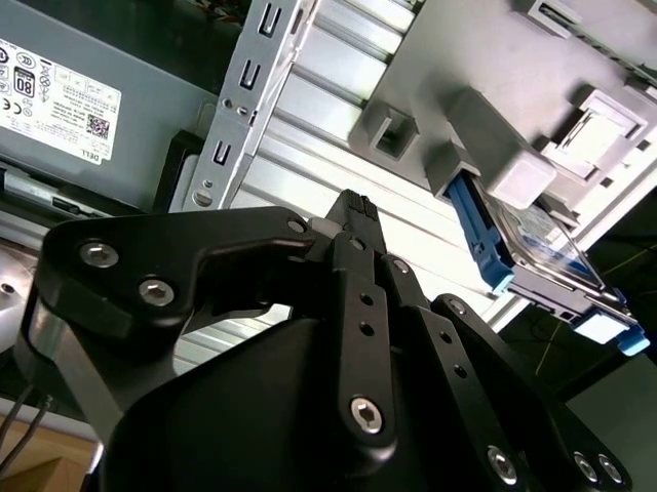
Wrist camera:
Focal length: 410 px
larger camera distance the point at [203, 27] or the point at [434, 172]: point at [434, 172]
the point at [401, 100] z-depth (millimetres): 332
the point at [473, 247]/the point at [278, 248] closer to camera: point at [278, 248]
